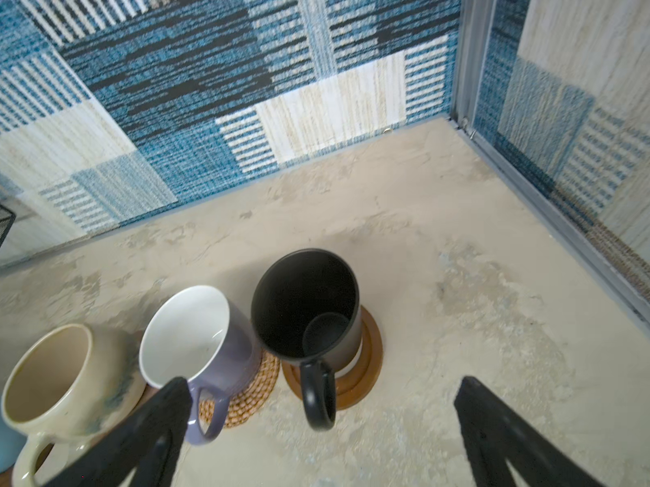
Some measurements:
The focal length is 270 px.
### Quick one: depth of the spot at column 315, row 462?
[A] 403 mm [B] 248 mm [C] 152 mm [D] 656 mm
[B]

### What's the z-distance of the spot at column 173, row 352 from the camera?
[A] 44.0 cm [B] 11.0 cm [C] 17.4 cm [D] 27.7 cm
[D]

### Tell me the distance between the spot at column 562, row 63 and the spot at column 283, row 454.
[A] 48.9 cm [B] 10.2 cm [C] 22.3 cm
[A]

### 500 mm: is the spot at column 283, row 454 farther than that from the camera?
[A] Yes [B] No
[B]

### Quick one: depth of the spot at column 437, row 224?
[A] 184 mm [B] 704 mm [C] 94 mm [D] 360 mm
[D]

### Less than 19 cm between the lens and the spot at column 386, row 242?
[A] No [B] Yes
[A]

